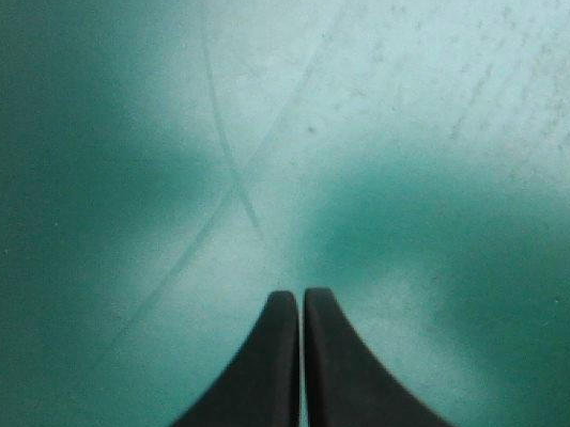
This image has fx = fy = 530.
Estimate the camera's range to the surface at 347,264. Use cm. ~22.3 centimetres
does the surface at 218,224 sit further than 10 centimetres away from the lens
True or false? true
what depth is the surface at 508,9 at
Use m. ~0.214 metres
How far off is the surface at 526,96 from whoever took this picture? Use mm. ~227 millimetres
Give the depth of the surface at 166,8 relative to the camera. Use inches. ~7.0 inches
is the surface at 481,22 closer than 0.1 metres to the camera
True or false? false
